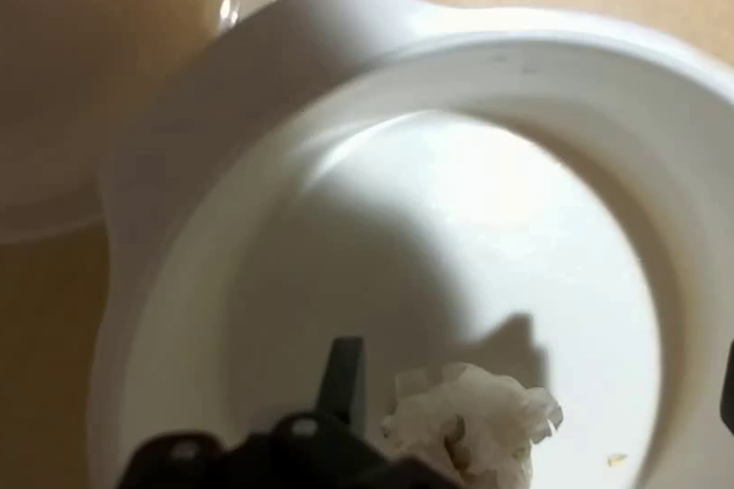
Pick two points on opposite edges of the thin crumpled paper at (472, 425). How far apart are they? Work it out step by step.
Physical size ≈ 5.4 cm
Edge pixels: (394, 387), (532, 454)
Apparent size = √((532 − 394)² + (454 − 387)²) = 153 px
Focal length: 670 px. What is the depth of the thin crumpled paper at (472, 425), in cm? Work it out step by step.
Depth = focal length × physical size ÷ apparent size = 670 × 5.4 ÷ 153 = 23.6 cm
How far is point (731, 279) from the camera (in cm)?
23.5
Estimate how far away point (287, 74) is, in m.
0.14
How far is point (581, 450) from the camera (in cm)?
26.5
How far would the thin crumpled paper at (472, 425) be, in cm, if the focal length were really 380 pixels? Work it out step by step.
Depth = focal length × physical size ÷ apparent size = 380 × 5.4 ÷ 153 = 13.4 cm
